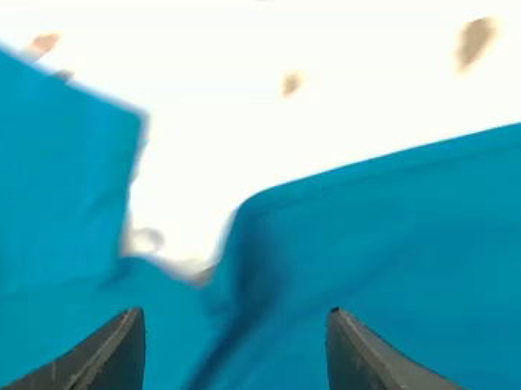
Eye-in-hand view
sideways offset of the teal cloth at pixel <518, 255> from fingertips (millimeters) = right by 109
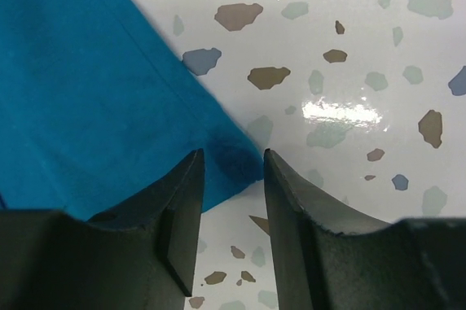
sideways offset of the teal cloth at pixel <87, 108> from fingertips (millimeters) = left by 73
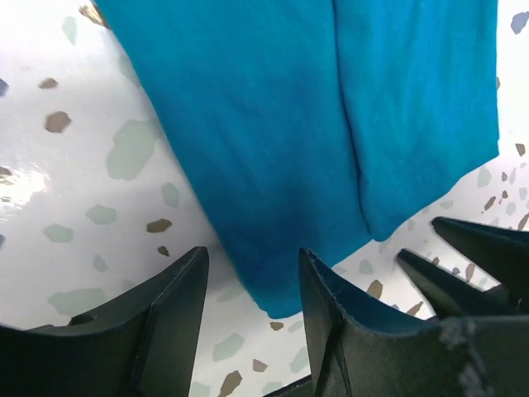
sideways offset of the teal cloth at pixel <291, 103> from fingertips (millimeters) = right by 18
